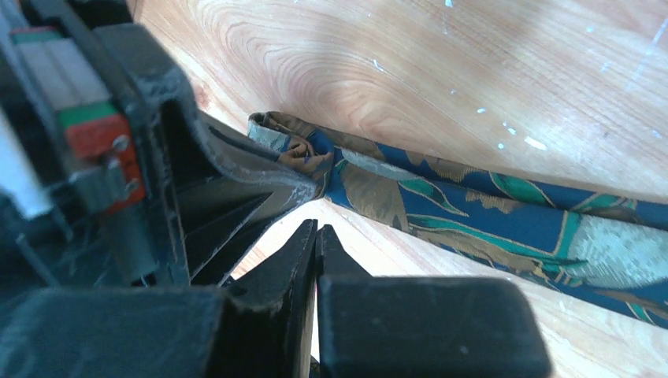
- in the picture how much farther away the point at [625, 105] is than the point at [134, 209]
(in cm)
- 5.7 centimeters
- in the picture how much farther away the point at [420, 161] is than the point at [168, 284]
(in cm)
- 6.7 centimeters
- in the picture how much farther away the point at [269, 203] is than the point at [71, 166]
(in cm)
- 9.4 centimeters
